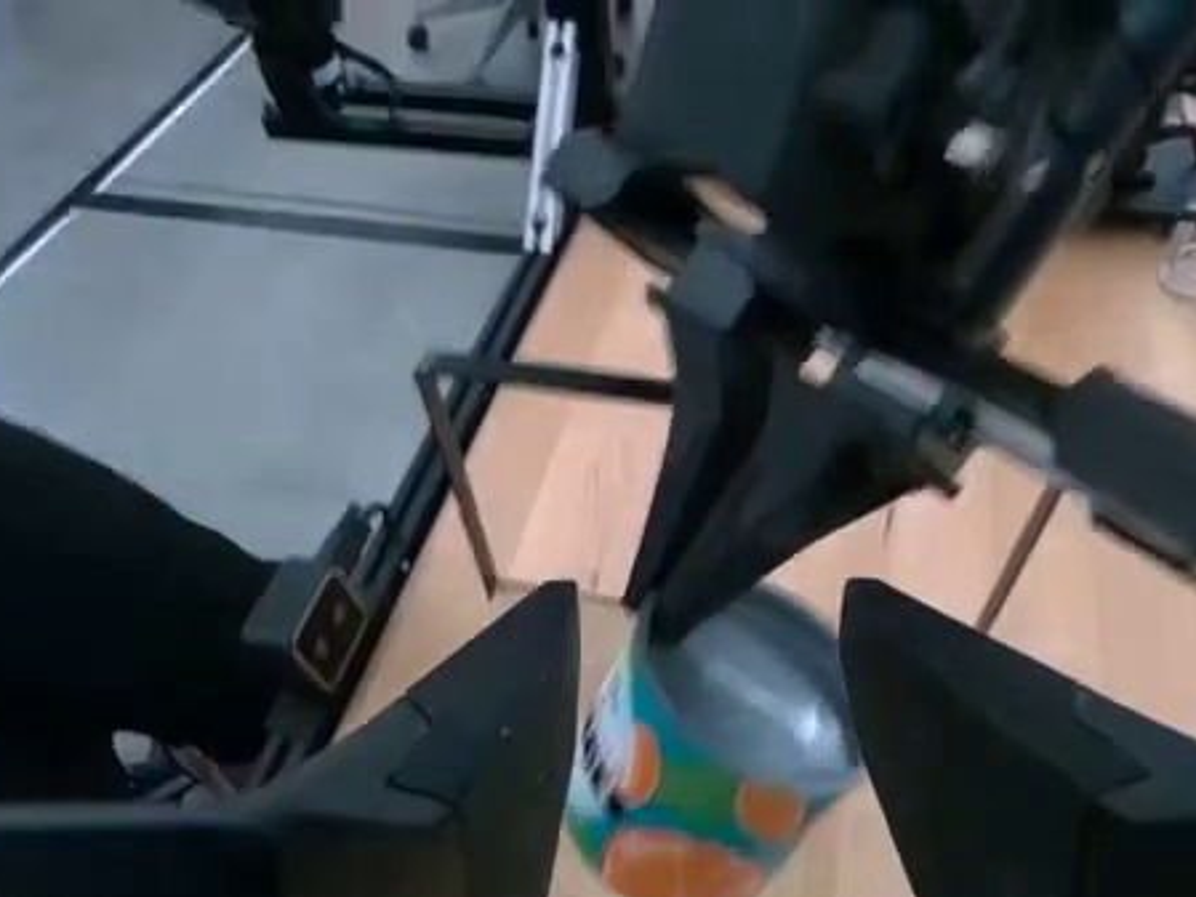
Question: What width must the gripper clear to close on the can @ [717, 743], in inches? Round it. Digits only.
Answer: 2

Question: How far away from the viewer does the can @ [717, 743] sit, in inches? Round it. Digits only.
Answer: 7

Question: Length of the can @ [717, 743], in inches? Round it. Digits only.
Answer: 3

